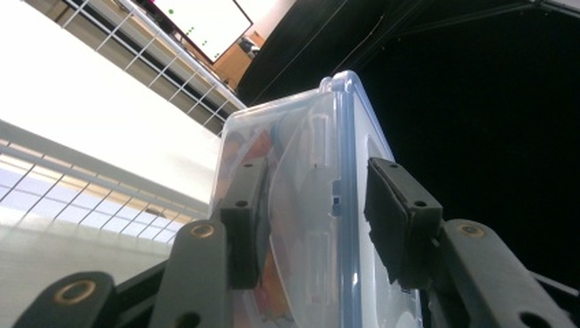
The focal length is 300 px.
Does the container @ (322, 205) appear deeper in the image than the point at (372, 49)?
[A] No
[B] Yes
A
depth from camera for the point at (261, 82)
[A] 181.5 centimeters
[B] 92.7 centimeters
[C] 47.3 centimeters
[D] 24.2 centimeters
A
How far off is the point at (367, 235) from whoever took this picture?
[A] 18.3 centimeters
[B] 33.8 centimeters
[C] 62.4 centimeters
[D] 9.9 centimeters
D
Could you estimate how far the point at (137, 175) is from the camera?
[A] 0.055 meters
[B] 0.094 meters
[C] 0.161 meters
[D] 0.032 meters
C
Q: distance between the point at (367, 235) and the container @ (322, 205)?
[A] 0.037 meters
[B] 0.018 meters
B
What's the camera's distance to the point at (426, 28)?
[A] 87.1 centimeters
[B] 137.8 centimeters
B
